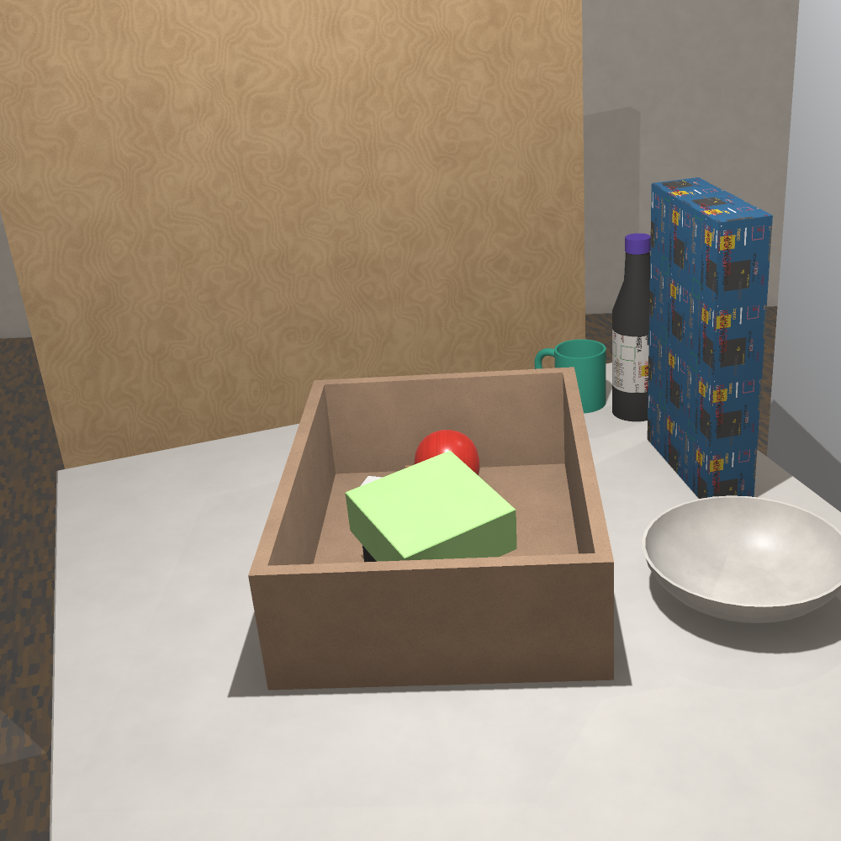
[INFO] camera range to the mug at [585, 368]: 1364 millimeters
[INFO] depth difference (the bottle at [632, 333] farther than the surface at [705, 304]): 225 millimeters
[INFO] the mug at [585, 368] to the bottle at [632, 333] straight line: 84 millimeters
[INFO] estimated depth of the surface at [113, 555]: 1165 millimeters
[INFO] depth at the box at [706, 334]: 1090 millimeters
[INFO] depth to the surface at [92, 544]: 1189 millimeters
